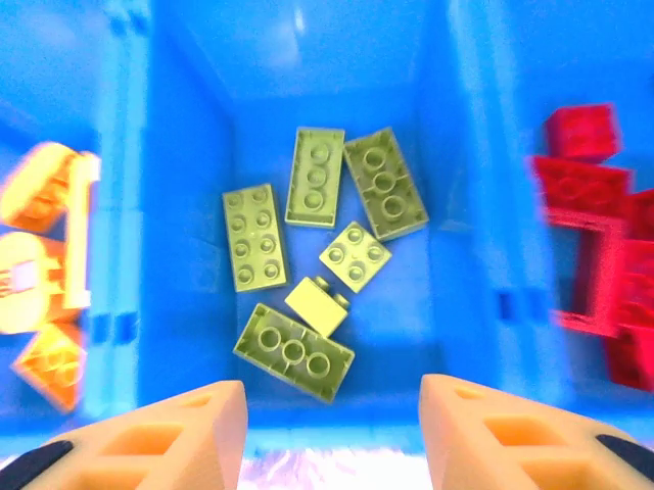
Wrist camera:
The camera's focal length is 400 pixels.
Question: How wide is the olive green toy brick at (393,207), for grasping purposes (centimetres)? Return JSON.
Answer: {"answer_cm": 3.2}

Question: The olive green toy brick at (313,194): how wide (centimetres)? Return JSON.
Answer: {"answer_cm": 3.1}

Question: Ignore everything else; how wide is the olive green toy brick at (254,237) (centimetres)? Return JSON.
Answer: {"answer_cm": 3.2}

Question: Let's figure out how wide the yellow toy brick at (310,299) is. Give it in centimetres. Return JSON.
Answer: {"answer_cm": 2.1}

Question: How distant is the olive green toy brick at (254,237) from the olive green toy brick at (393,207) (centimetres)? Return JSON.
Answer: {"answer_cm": 8.8}

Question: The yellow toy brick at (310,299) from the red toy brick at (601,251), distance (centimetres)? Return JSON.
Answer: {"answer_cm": 16.1}

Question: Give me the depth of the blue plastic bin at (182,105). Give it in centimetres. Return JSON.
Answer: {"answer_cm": 19.9}

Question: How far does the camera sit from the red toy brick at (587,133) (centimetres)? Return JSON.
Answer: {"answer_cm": 23.8}

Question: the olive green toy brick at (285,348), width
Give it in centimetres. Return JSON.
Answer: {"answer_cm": 3.3}

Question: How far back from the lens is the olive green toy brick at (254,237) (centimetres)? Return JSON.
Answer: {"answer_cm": 24.6}

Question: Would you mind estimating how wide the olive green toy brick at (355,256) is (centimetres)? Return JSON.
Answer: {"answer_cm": 3.2}

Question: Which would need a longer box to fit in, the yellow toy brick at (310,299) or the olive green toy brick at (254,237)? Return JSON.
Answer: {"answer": "olive green toy brick"}

